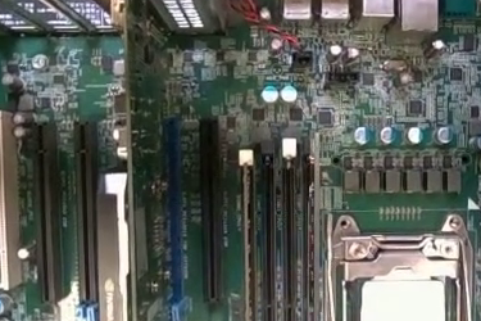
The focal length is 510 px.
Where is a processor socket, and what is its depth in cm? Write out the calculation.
Location: (399, 292)
Edge pixels: (331, 305), (471, 303)
Size in pixels = sqrt((471 - 331)**2 + (305 - 303)**2) = 140 px
Actual size ~ 7.2 cm
Depth = focal length * actual size / size in pixels = 510 * 7.2 / 140 = 26.2 cm
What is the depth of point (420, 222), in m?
0.258
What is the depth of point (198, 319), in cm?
25.9
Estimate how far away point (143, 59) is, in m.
0.198
